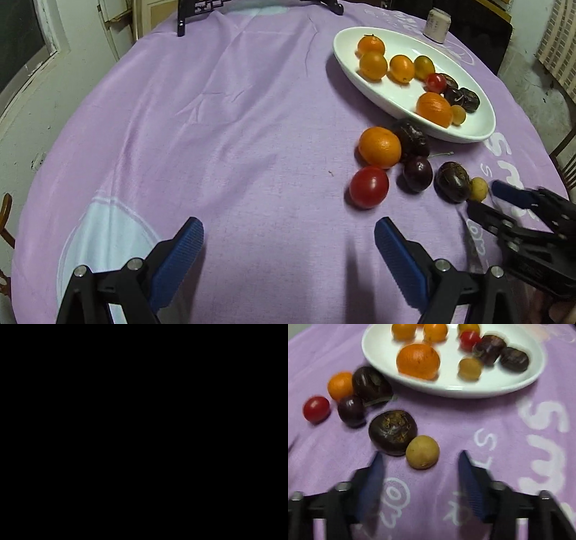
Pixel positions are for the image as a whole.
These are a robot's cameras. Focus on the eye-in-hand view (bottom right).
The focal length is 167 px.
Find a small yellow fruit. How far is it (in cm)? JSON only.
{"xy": [422, 451], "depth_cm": 11.7}
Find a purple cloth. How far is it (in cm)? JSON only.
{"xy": [558, 451], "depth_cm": 11.8}
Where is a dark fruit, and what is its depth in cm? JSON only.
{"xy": [393, 431], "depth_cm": 12.8}
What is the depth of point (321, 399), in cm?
15.6
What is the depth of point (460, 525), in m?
0.097
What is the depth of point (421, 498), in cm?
11.3
